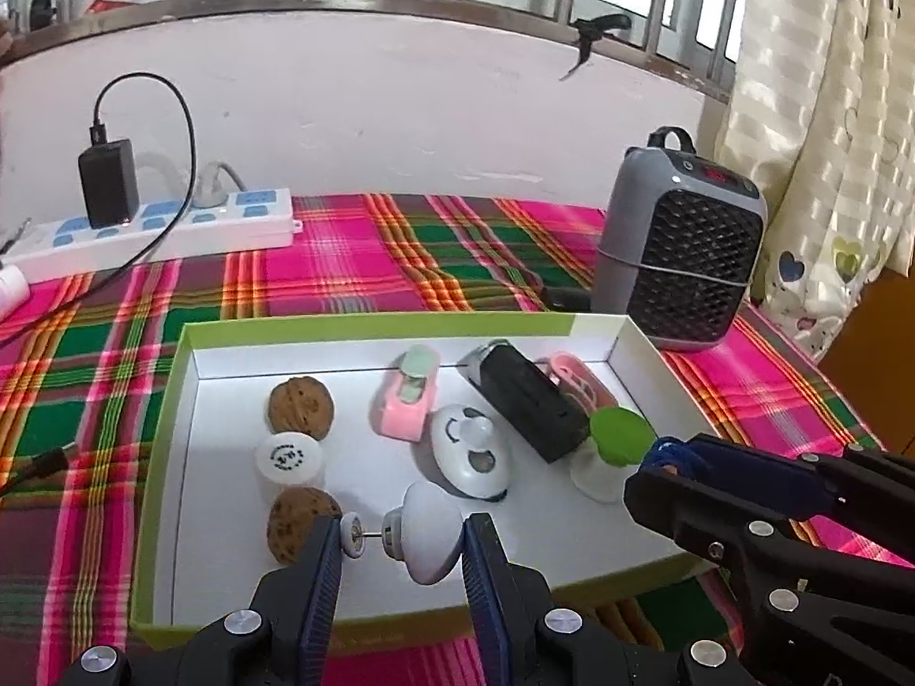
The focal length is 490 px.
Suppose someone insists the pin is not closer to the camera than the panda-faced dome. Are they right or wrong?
wrong
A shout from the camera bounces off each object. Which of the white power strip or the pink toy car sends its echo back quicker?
the pink toy car
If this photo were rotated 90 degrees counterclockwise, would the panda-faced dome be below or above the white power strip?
above
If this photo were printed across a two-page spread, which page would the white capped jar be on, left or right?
left
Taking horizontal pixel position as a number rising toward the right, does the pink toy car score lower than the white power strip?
no
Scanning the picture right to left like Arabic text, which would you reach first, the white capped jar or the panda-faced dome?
the panda-faced dome
